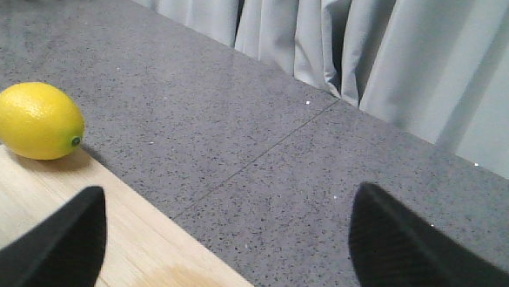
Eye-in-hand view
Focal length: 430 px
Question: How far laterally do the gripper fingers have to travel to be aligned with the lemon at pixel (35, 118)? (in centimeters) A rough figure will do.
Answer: Left: 16 centimeters

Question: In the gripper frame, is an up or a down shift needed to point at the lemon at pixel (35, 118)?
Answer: Down

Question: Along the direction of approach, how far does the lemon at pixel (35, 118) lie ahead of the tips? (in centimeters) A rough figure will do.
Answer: 23 centimeters

